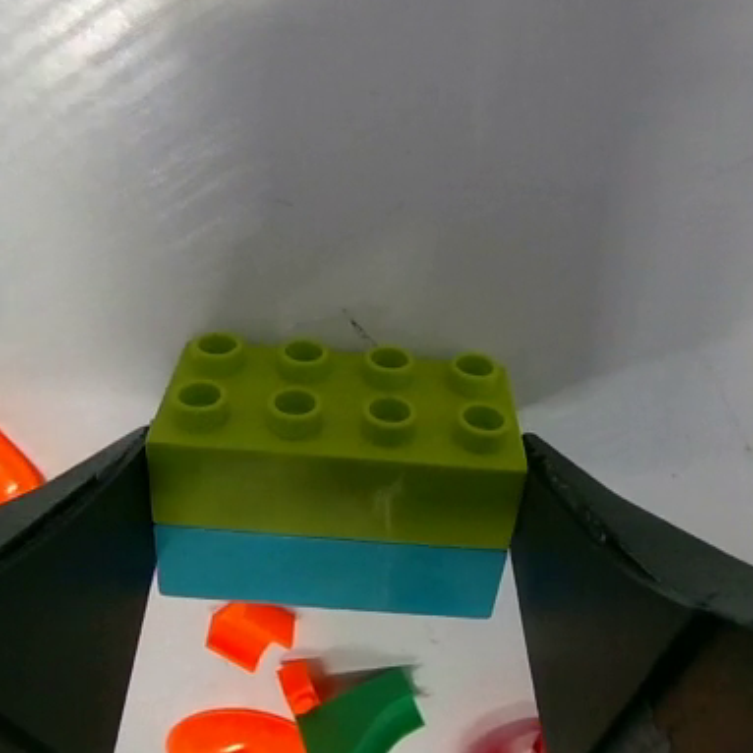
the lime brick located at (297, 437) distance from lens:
12.9 centimetres.
